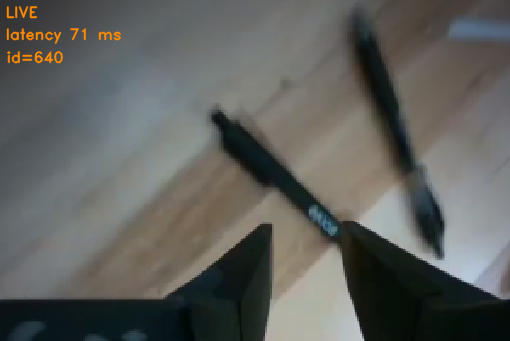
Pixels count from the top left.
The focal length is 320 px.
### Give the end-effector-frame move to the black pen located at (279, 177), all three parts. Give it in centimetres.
To touch the black pen located at (279, 177), the robot must shift its gripper 0.9 centimeters to the left, 0.5 centimeters up and 4.6 centimeters forward.

